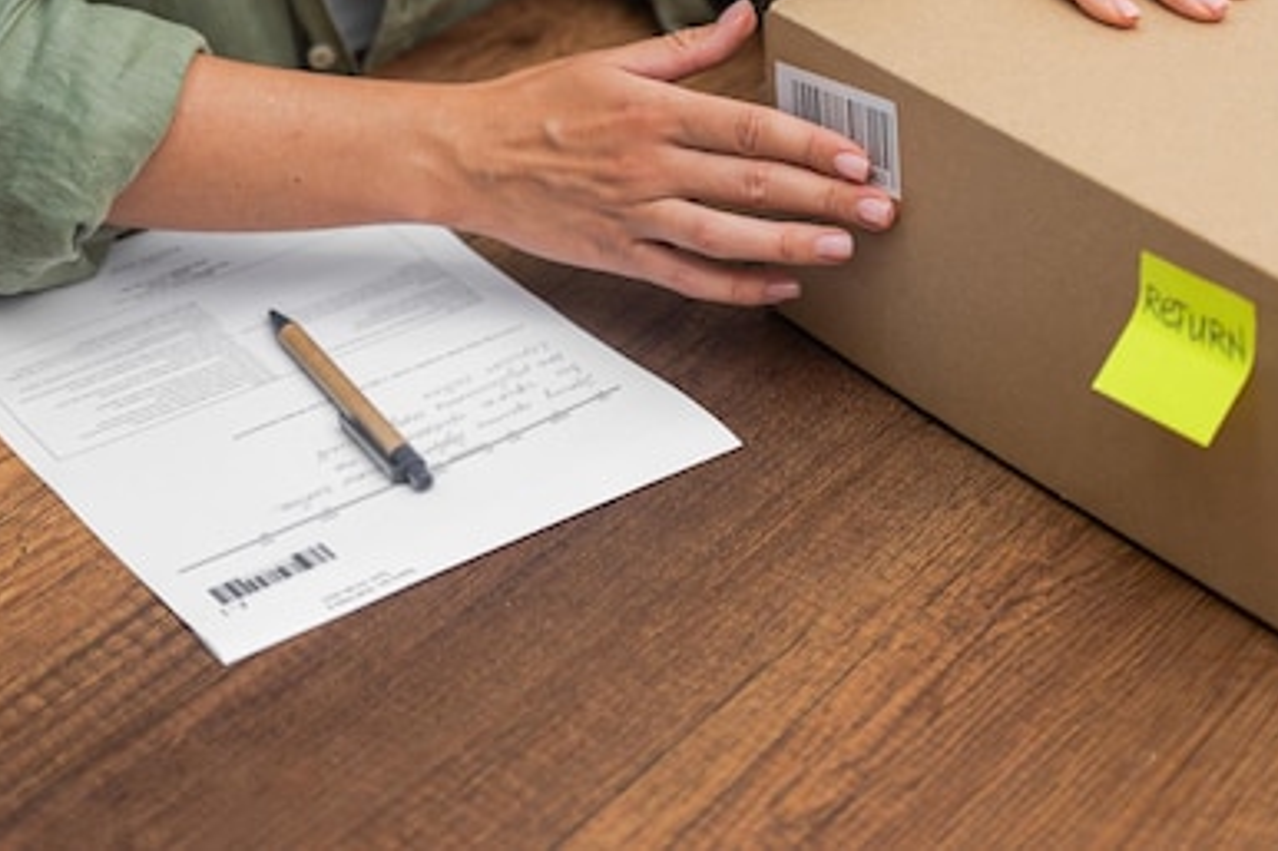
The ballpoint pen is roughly 0.01 metres across.
